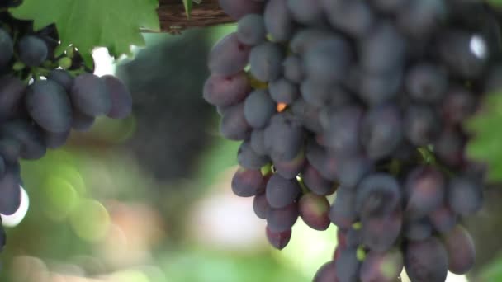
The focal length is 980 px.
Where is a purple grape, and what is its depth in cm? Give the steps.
Pixel: (49, 105)
Opposite edges: (35, 82), (65, 131)
Apparent size = sqrt((65 - 35)**2 + (131 - 82)**2) = 57 px
Actual size ~ 2.7 cm
Distance = focal length * actual size / apparent size = 980 * 2.7 / 57 = 46.4 cm
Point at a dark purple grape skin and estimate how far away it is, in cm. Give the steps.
Pixel: (381, 131)
Opposite edges: (374, 159), (389, 104)
Apparent size = sqrt((389 - 374)**2 + (159 - 104)**2) = 57 px
Actual size ~ 2.2 cm
Distance = focal length * actual size / apparent size = 980 * 2.2 / 57 = 37.8 cm
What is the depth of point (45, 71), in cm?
46.4
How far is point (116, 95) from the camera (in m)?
0.490
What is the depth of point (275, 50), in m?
0.402
